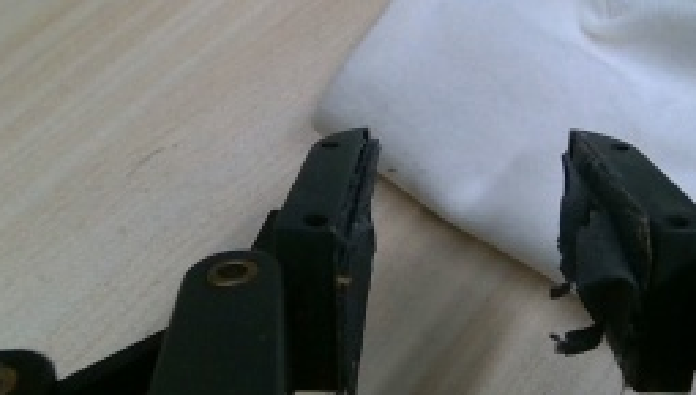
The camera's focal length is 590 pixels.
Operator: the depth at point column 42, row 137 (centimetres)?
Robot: 13.4
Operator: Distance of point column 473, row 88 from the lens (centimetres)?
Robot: 12.6
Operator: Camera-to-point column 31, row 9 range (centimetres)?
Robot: 14.8
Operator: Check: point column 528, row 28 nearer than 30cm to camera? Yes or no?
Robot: Yes.
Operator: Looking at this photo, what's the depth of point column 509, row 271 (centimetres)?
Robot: 12.3
